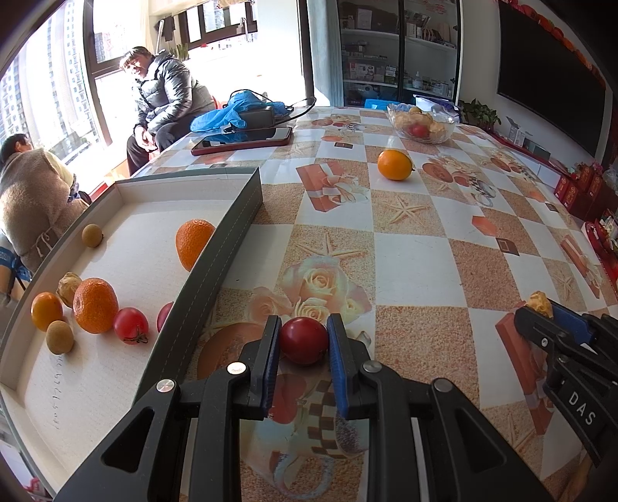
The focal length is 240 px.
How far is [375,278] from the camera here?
0.486 ft

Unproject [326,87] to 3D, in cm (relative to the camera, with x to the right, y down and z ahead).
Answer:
(14.1, -109.2, 117.5)

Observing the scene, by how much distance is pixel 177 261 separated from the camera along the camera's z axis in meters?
0.165

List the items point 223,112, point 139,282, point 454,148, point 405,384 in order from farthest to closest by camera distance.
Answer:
point 223,112 → point 454,148 → point 139,282 → point 405,384

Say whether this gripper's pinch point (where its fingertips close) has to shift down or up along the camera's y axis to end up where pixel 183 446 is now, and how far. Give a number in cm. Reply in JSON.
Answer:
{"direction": "down", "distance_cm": 2.3}

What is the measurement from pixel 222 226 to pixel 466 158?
0.378 meters

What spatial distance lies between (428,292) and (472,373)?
0.061 meters

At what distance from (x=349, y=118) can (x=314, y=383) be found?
1.560 ft

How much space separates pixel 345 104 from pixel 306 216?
1.784m

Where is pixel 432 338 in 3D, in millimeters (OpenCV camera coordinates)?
(74, 43, 117)

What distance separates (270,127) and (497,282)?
40.6 centimetres

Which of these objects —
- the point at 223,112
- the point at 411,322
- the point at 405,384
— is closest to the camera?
the point at 405,384

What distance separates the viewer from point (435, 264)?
0.152m

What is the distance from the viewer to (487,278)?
0.458 feet

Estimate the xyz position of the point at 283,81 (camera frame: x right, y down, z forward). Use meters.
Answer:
(-0.121, -1.124, 1.143)

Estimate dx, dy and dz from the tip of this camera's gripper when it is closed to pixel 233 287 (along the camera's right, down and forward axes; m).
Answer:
(-0.046, -0.020, 0.019)

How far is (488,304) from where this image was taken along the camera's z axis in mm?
126

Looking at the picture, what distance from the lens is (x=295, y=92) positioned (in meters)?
1.202

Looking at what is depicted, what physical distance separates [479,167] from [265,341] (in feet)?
1.266

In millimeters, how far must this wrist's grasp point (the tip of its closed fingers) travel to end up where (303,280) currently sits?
31

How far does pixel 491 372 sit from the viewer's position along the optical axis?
9.5 centimetres

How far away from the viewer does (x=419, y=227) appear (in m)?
0.179

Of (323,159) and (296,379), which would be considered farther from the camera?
(323,159)

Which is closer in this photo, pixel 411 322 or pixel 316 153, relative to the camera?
pixel 411 322

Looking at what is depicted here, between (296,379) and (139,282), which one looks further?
(139,282)

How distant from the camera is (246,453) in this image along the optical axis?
0.270 feet

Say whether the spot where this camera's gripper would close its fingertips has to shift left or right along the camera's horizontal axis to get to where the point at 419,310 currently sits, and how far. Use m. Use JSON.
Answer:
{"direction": "right", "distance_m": 0.070}
